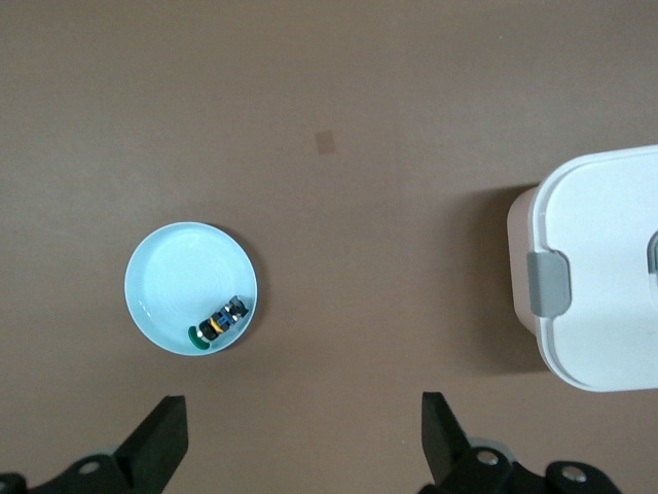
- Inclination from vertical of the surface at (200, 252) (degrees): 89 deg
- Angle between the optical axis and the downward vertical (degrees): 5 deg
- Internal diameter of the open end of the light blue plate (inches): 6.8 inches
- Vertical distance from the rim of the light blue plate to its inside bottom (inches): 0.6 inches
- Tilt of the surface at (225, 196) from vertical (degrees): 90 deg
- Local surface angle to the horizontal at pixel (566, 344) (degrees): 3 deg
